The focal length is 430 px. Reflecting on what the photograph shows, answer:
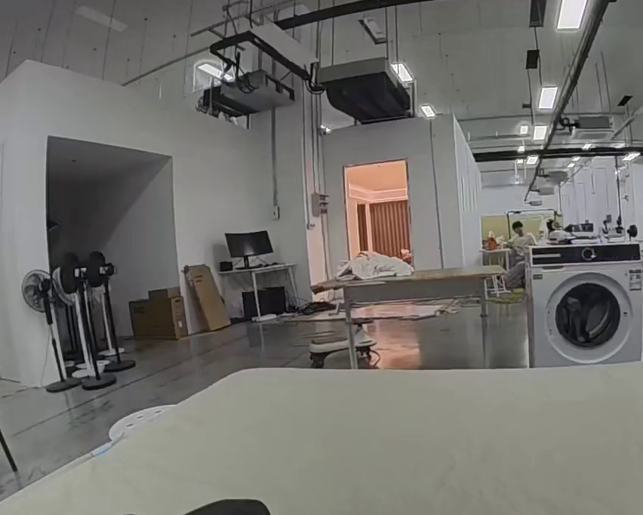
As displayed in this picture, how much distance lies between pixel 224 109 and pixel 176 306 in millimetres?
3153

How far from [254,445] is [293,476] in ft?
0.46

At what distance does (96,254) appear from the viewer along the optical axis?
155.15 inches

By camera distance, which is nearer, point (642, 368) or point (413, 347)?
point (642, 368)

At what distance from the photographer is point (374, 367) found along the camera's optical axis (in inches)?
123.14

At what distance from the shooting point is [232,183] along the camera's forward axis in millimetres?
6555

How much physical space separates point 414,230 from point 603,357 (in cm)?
528.1

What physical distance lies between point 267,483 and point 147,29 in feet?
27.74

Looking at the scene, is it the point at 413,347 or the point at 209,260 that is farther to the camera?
the point at 209,260

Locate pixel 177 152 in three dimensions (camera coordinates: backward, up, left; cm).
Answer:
(-555.8, 138.9, 196.7)

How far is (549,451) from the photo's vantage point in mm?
500

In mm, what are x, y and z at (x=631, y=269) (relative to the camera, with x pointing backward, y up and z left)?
(-1683, -27, -1478)

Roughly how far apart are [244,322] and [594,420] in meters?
5.80

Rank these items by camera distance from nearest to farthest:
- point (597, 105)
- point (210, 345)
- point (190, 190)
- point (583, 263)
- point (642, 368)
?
point (642, 368) < point (583, 263) < point (210, 345) < point (190, 190) < point (597, 105)

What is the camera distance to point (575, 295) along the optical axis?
1914mm

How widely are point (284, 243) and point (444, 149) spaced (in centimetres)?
300.2

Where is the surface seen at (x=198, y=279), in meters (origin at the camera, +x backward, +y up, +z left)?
(-5.626, -0.251, 1.636)

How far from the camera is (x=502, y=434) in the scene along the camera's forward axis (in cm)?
58.7

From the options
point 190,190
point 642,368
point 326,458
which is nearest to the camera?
point 326,458

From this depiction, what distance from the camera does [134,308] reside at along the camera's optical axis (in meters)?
5.53

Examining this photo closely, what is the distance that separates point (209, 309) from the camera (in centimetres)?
558.9

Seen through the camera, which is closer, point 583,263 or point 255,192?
point 583,263

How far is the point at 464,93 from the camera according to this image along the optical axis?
353.94 inches
